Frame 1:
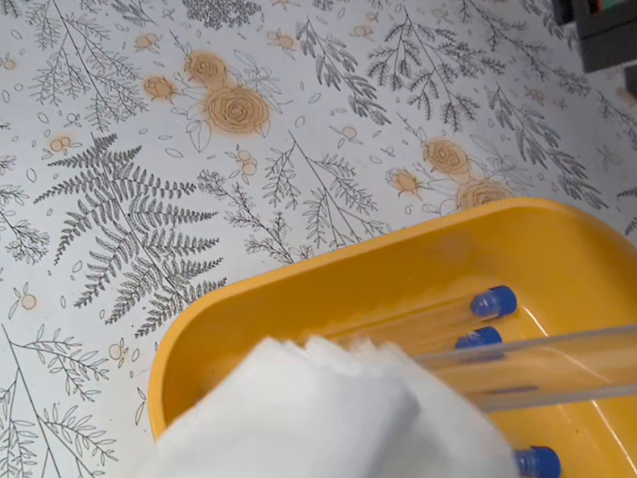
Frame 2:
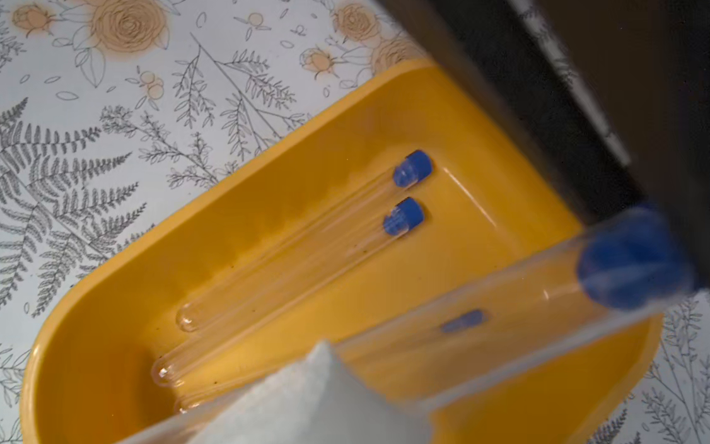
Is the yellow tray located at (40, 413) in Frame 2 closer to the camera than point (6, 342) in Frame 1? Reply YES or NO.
YES

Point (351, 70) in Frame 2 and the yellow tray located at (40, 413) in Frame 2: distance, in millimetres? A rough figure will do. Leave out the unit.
235

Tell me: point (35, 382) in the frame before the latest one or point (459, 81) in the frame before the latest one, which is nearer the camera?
point (35, 382) in the frame before the latest one

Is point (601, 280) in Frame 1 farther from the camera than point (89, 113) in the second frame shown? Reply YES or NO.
YES

